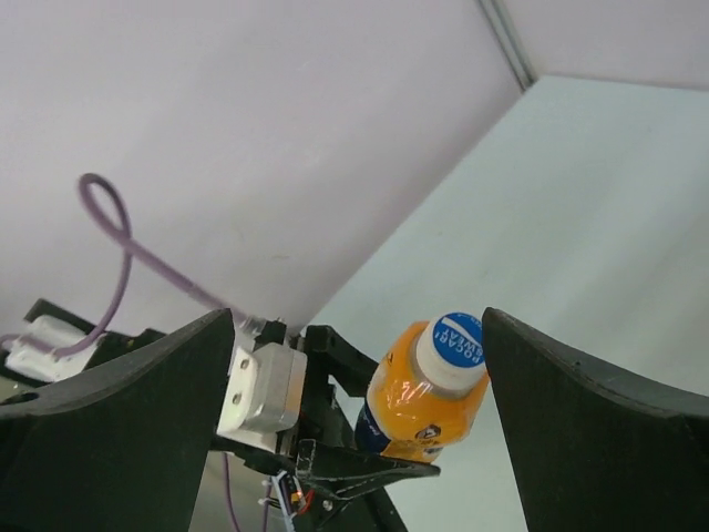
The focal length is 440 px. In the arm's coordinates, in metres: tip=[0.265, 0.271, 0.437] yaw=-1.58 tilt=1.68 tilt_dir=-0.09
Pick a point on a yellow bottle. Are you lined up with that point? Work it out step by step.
Yellow bottle: at (429, 382)
Going straight down, the gripper lands at: (444, 396)
Error right in the image ≈ -0.005 m
Error up in the image ≈ 0.008 m
Image right, in the arm's axes = (cos(yaw), sin(yaw)) = (cos(-1.58), sin(-1.58)) = (-0.009, -1.000)
Image up, in the arm's axes = (-sin(yaw), cos(yaw)) = (1.000, -0.009)
Move = error right × image right + error up × image up = -0.005 × (-0.009, -1.000) + 0.008 × (1.000, -0.009) = (0.008, 0.005) m
Target = tip + move = (0.265, 0.271) + (0.008, 0.005) = (0.273, 0.276) m
Length of the move = √(0.008² + 0.005²) = 0.009 m
Lined up (within 0.02 m)? 0.009 < 0.02, so yes
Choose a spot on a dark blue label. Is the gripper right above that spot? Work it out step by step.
Dark blue label: at (459, 329)
Going straight down, the gripper lands at: (444, 396)
Error right in the image ≈ 0.017 m
Error up in the image ≈ 0.022 m
Image right, in the arm's axes = (cos(yaw), sin(yaw)) = (cos(-1.58), sin(-1.58)) = (-0.009, -1.000)
Image up, in the arm's axes = (-sin(yaw), cos(yaw)) = (1.000, -0.009)
Move = error right × image right + error up × image up = 0.017 × (-0.009, -1.000) + 0.022 × (1.000, -0.009) = (0.022, -0.017) m
Target = tip + move = (0.265, 0.271) + (0.022, -0.017) = (0.287, 0.254) m
Length of the move = √(0.022² + (-0.017)²) = 0.028 m
Lined up (within 0.02 m)? 0.028 ≥ 0.02, so no
